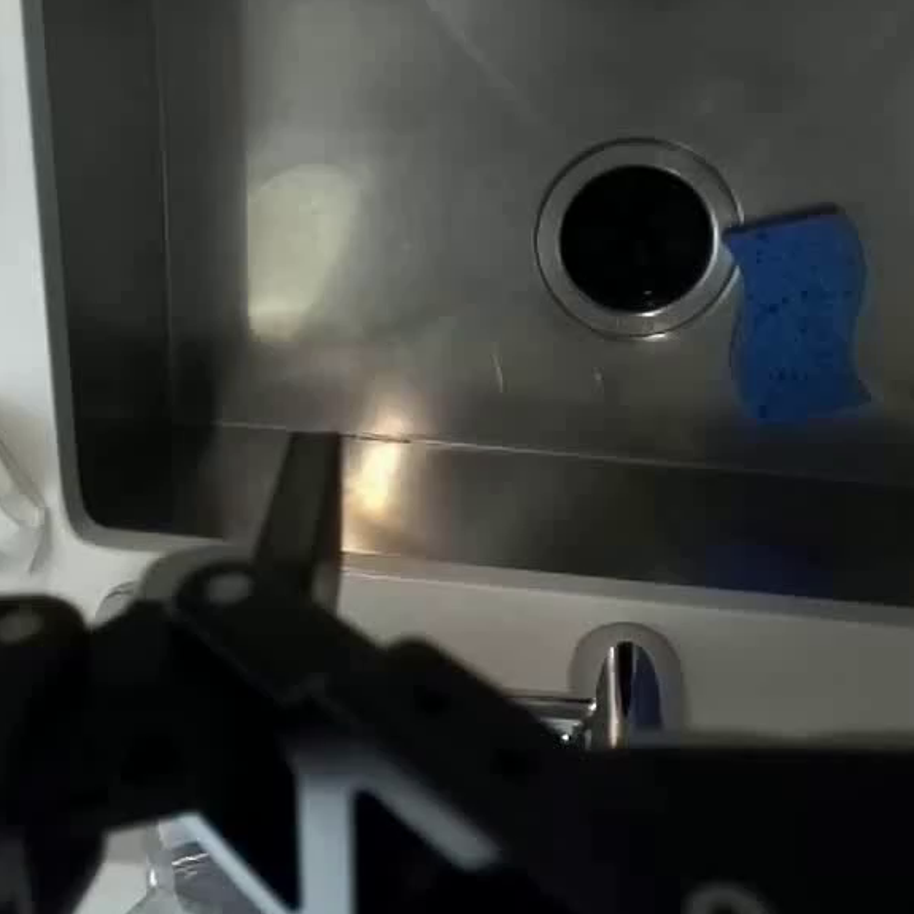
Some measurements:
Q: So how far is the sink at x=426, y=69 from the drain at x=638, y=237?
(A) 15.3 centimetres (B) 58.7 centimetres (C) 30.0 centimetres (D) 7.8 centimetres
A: (A)
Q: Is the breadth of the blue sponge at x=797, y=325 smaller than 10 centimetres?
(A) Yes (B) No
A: (A)
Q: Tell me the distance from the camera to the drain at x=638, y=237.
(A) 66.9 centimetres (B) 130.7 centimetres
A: (A)
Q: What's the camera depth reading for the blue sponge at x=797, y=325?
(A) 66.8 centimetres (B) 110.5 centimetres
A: (A)
